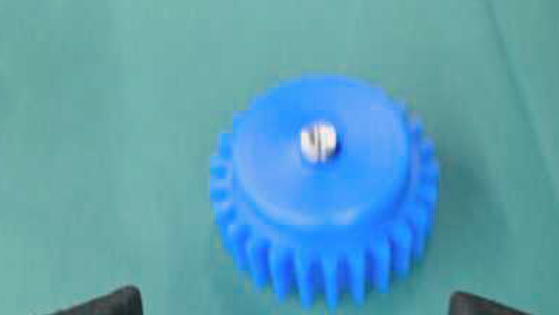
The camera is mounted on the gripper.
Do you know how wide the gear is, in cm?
7.7 cm
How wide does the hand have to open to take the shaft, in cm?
1.2 cm
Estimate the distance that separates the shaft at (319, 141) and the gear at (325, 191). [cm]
1.7 cm
